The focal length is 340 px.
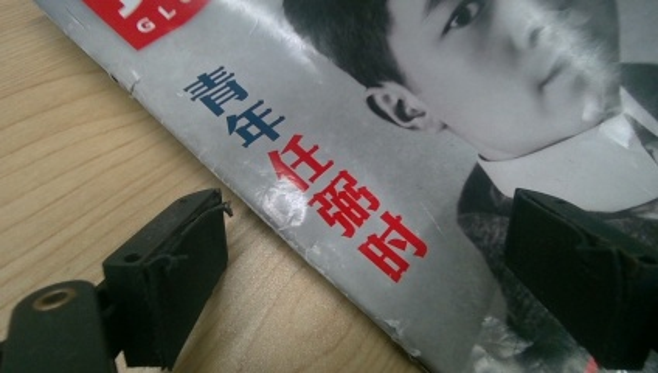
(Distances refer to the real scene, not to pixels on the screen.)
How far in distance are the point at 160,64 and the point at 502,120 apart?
12.4 centimetres

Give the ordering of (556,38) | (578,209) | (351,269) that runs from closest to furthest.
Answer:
(578,209)
(351,269)
(556,38)

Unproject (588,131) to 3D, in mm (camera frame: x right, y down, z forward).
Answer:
(89, -19, 115)

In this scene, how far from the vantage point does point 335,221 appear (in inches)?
3.95

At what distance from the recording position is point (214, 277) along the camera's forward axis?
8.0 centimetres

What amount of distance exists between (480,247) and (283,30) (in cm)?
10.1

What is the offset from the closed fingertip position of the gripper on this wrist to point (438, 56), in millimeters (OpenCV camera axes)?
(32, -57, 14)

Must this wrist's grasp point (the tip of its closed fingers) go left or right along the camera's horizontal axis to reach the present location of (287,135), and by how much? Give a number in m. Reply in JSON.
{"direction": "left", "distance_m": 0.022}

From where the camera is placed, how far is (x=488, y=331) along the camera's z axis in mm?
82

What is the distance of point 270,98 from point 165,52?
0.051 meters

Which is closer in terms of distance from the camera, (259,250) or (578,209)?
(578,209)

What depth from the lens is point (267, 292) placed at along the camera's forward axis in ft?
0.308

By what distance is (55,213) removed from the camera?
9.9 centimetres

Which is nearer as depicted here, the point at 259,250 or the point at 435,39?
the point at 259,250

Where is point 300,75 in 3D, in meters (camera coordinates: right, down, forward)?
(-0.010, -0.038, 0.116)

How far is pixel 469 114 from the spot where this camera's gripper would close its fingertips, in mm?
50

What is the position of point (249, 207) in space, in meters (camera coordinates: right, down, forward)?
(-0.025, 0.006, 0.106)

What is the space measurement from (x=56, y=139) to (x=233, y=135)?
0.060 metres

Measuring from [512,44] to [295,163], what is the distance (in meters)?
0.104

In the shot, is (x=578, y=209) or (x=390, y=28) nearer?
(x=578, y=209)

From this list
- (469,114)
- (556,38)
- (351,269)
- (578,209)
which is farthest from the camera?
(556,38)

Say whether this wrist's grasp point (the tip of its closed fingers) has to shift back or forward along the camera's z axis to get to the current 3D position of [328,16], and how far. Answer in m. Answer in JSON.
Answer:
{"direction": "forward", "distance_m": 0.019}

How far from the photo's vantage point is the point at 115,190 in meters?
0.104

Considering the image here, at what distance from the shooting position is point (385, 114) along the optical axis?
0.367 feet

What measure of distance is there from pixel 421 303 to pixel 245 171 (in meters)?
0.063

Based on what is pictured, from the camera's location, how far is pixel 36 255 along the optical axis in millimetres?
92

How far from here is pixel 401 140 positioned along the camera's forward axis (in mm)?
107
